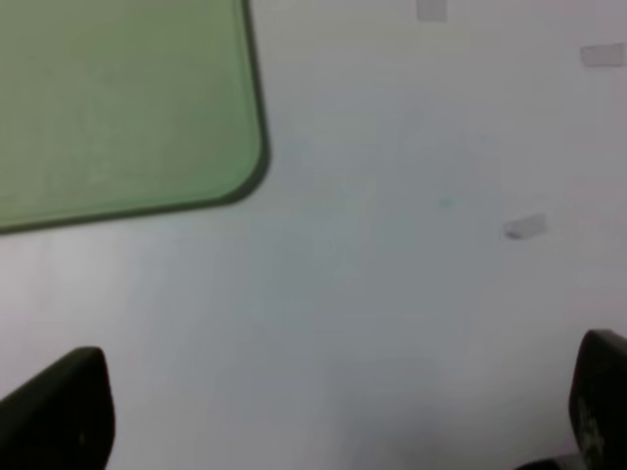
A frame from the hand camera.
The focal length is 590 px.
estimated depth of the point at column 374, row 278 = 37 cm
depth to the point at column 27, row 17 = 37 cm
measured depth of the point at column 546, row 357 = 37 cm
